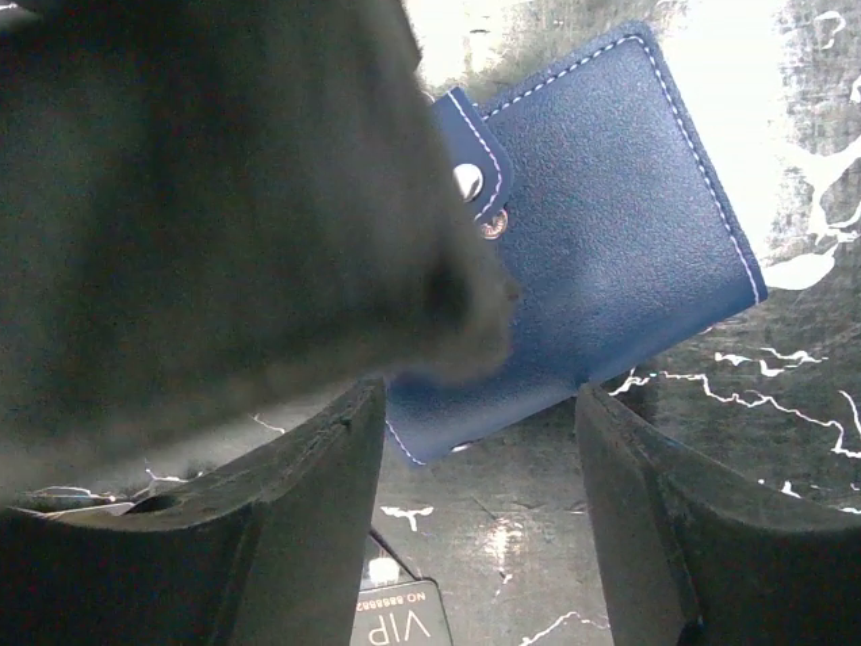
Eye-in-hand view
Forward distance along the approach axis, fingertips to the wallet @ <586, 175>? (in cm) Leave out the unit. 3.5
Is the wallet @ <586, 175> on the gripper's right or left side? right
